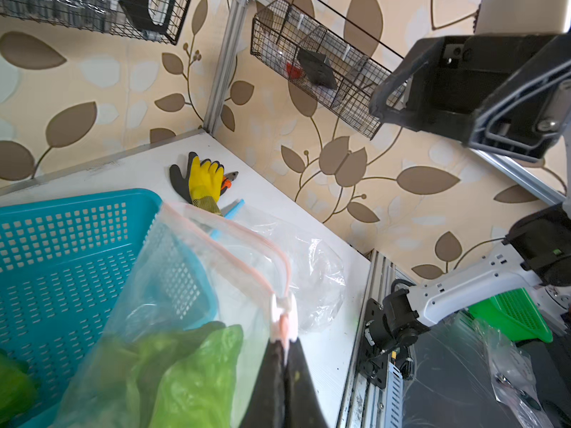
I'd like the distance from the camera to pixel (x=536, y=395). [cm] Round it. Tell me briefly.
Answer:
The camera sees pixel (x=536, y=395) at a depth of 70 centimetres.
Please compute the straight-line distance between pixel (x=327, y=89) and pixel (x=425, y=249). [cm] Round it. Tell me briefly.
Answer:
The 3D distance between pixel (x=327, y=89) and pixel (x=425, y=249) comes to 55 centimetres.
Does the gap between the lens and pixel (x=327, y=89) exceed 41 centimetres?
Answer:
Yep
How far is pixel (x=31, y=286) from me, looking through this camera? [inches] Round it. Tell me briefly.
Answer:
The z-distance from the camera to pixel (x=31, y=286) is 14 inches.
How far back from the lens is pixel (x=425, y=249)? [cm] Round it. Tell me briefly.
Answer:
In camera coordinates, pixel (x=425, y=249) has a depth of 76 centimetres.
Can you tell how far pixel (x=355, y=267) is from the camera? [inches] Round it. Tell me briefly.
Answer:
The depth of pixel (x=355, y=267) is 29 inches.
